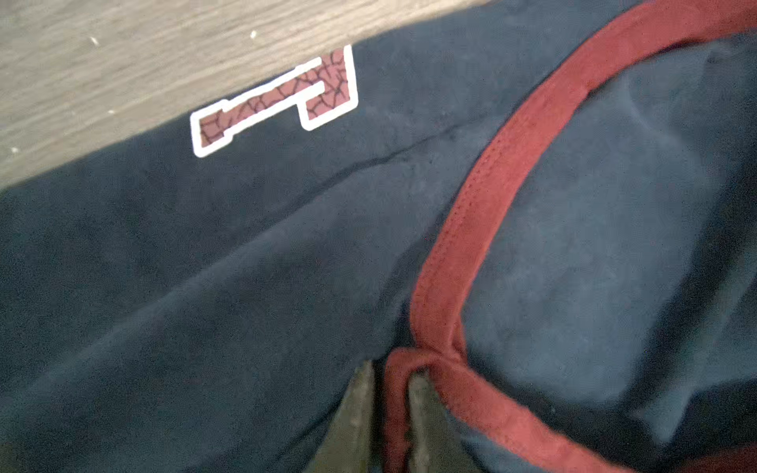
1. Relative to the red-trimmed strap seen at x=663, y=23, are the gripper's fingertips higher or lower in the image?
Lower.
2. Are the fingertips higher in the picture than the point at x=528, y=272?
No.
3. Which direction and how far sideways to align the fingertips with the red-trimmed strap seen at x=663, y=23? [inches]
4.4 in to the right.
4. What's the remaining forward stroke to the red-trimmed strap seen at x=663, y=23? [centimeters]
6.2 cm.
